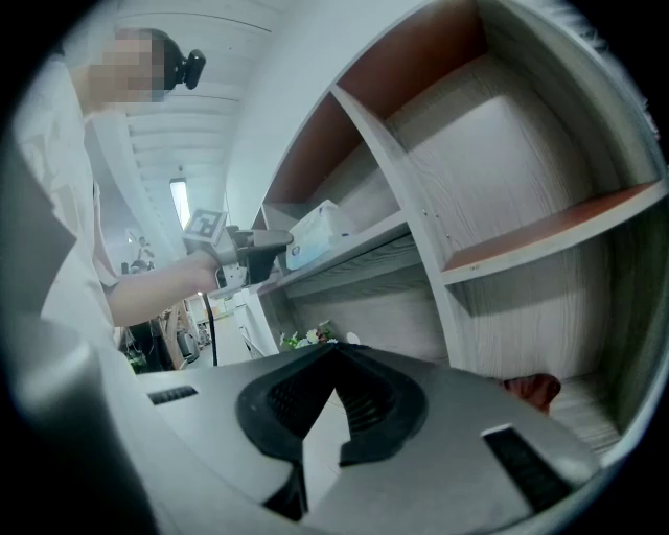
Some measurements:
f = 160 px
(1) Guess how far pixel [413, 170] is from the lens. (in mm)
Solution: approximately 200 millimeters
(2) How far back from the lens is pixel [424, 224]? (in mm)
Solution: approximately 137 millimeters
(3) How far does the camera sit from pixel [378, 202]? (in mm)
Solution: approximately 292 millimeters
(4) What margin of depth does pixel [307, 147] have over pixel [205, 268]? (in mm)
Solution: approximately 42 millimeters
